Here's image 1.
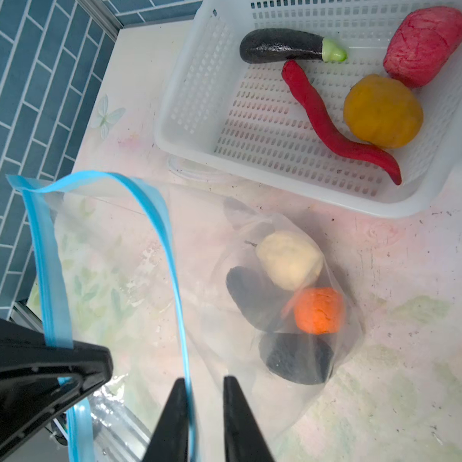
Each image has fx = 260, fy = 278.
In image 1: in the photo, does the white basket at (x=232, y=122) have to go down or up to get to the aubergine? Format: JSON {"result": "up"}
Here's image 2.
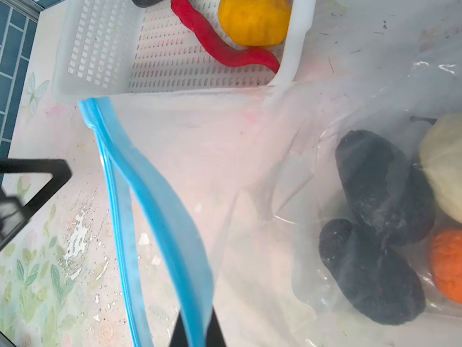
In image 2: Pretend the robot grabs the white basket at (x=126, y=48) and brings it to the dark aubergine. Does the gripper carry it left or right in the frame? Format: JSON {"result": "right"}
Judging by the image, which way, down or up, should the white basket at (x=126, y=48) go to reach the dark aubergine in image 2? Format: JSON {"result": "down"}
